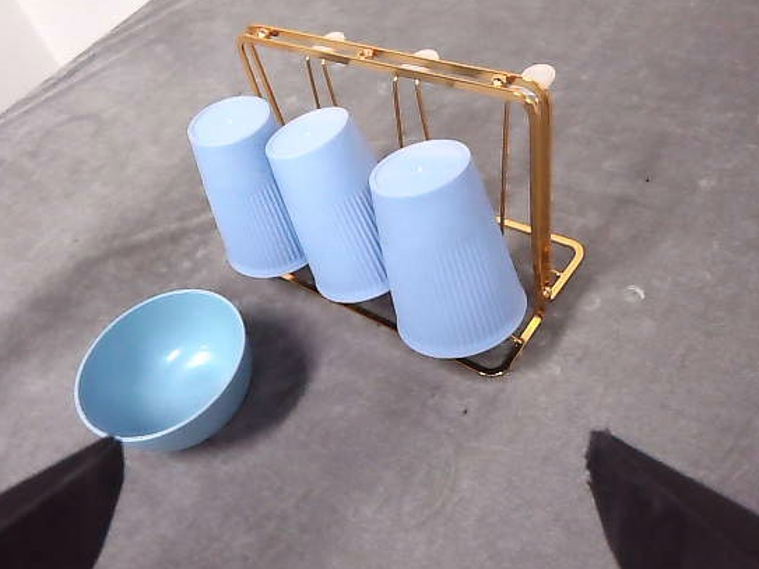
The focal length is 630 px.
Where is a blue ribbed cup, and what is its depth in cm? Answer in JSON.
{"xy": [460, 298], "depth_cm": 34.6}
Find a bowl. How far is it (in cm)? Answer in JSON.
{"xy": [165, 373], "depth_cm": 46.4}
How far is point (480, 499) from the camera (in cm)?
36.0
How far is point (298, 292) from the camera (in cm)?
50.2
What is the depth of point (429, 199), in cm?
31.8
